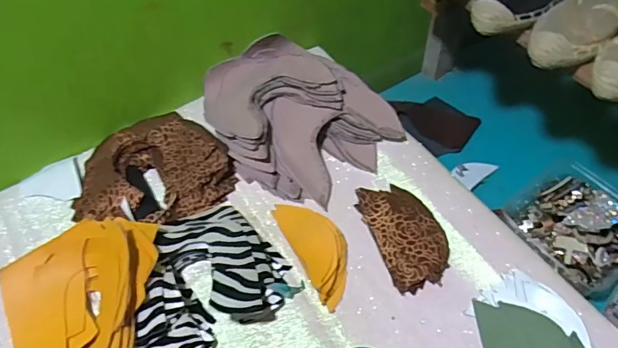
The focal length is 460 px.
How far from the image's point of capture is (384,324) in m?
0.507

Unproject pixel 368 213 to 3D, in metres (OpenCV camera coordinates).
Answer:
(0.074, 0.048, 0.572)

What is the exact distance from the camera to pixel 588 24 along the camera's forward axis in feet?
1.732

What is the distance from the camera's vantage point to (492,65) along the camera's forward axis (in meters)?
0.887

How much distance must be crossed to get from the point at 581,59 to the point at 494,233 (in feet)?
0.728

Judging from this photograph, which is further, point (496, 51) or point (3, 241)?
point (496, 51)

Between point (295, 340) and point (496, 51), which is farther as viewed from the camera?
point (496, 51)

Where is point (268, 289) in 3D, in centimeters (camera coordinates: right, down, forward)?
(-4.5, 12.7, 51.2)

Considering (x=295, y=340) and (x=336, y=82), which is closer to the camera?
(x=295, y=340)

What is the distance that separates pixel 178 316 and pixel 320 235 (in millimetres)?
179

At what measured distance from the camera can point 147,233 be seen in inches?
21.28

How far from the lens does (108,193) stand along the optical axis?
1.926 feet

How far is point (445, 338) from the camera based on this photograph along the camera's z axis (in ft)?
1.623

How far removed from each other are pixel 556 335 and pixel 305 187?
319 mm

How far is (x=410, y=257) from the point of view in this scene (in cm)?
53.4

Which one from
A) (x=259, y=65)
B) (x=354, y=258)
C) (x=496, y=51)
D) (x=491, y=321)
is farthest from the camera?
(x=496, y=51)

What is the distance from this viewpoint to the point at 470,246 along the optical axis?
543mm

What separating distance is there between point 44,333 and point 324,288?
1.001ft

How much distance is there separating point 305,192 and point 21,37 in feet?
1.389

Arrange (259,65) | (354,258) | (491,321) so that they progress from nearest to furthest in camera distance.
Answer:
(491,321), (354,258), (259,65)

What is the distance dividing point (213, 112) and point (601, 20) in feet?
1.601

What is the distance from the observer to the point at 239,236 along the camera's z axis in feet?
1.761

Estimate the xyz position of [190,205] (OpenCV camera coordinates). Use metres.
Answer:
(-0.153, 0.040, 0.598)
